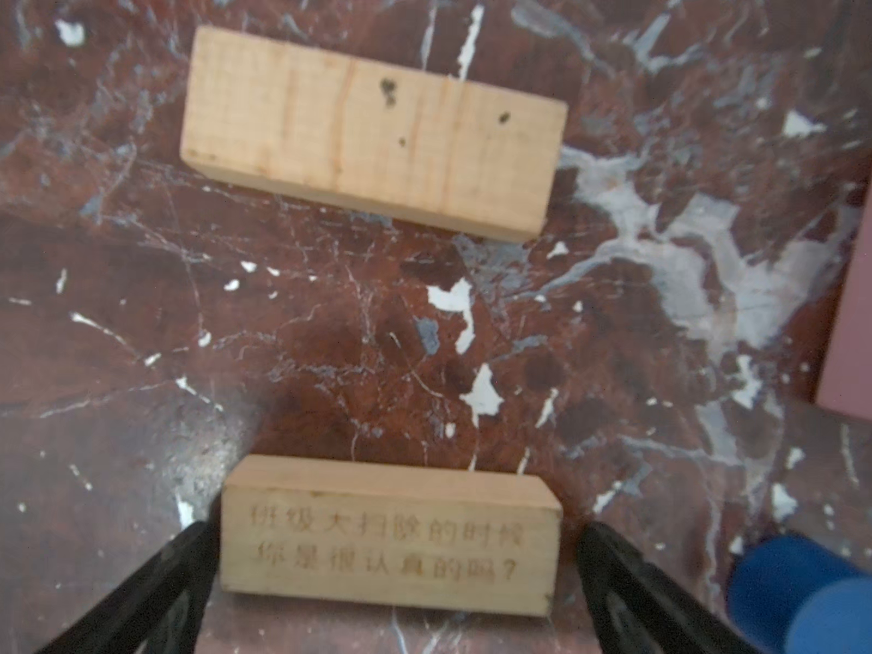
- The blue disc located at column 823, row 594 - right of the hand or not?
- Yes
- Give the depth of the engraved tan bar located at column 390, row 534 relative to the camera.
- 8.2 centimeters
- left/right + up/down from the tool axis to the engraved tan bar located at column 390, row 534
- Right 0.0 centimeters; up 1.2 centimeters
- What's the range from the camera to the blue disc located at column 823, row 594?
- 8.1 centimeters
